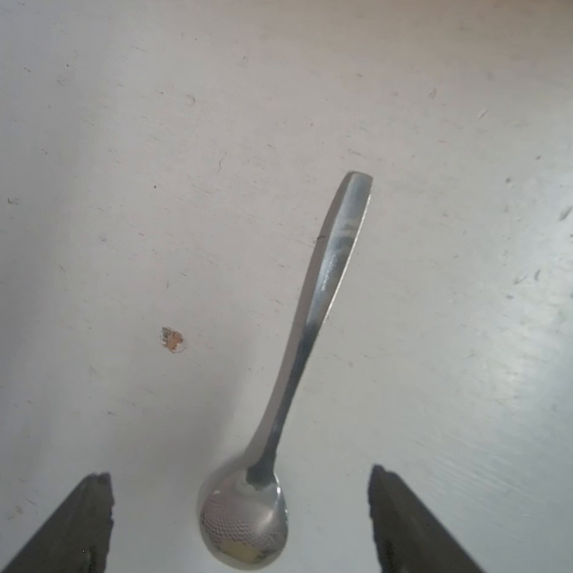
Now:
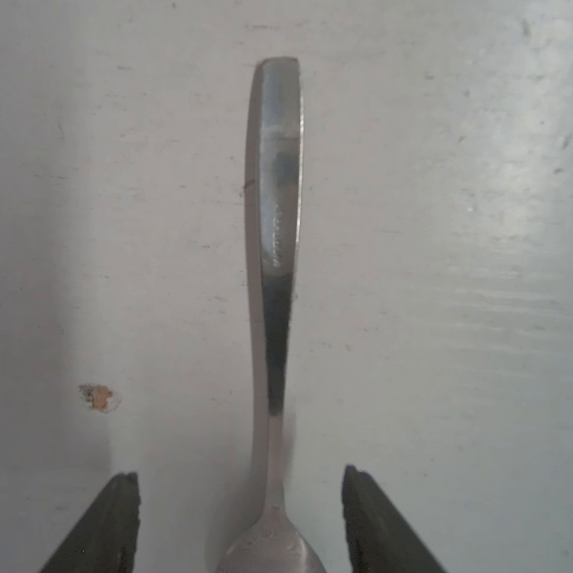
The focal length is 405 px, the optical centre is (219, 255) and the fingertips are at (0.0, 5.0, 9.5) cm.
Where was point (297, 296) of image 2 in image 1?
[328, 318]
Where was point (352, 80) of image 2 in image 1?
[400, 200]
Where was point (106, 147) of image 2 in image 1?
[242, 184]
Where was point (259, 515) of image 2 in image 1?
[250, 469]
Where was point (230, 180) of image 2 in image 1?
[310, 231]
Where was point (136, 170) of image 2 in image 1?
[255, 204]
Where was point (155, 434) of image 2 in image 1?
[200, 379]
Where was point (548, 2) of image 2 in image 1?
[522, 199]
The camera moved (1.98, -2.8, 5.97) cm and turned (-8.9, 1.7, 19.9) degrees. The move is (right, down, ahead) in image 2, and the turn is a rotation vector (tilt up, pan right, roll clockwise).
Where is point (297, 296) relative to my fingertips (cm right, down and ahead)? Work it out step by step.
Same point in image 1: (328, 318)
Lens distortion: small
With the camera's turn undone = (328, 318) rotated by (8.9, -1.7, -19.9) degrees = (319, 217)
Disparity in y = 217 - 296 = -79 px
Pixels from centre = 217 - 255 = -38 px
Depth = (focal length * move down - pixels from centre * move ahead) / disparity = (405 * (-2.8) - (-38) * 5.97) / (-79) = (-1134 - (-226.86)) / (-79) = -907.14 / (-79) = 11.5 cm
Right of the camera = (x - centre x) * depth / focal length = (297 - 219) * 11.5 / 405 = 2.2 cm
Down from the camera = (y - centre y) * depth / focal length = (296 - 255) * 11.5 / 405 = 1.2 cm
Offset = (right, down, depth) - fingertips = (2.2, 1.2, 11.5) - (0.0, 5.0, 9.5) = (2.2, -3.8, 2.0) cm
Is that point where the fingertips would close? no
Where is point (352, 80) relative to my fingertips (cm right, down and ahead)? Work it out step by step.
Same point in image 1: (400, 200)
Lens distortion: small
With the camera's turn undone = (400, 200) rotated by (8.9, -1.7, -19.9) degrees = (352, 77)
Disparity in y = 77 - 80 = -3 px, too small to triangulate
Depth ≈ 9.6 cm
Right of the camera ≈ 3.1 cm
Down from the camera ≈ -3.9 cm
Offset = (right, down, depth) - fingertips = (3.1, -3.9, 9.6) - (0.0, 5.0, 9.5) = (3.1, -8.9, 0.1) cm
Is that point where the fingertips would close? no
